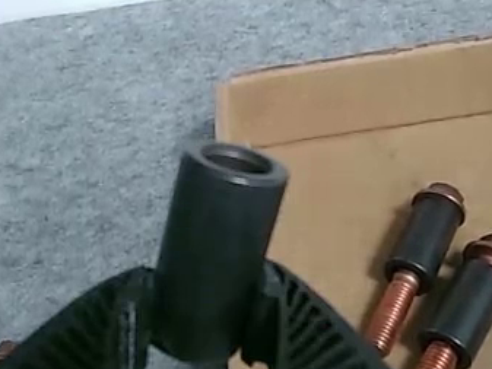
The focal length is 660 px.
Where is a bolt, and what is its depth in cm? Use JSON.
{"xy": [437, 215], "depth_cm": 24.8}
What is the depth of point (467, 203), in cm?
27.1
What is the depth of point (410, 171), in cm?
29.0
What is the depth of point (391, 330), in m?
0.22
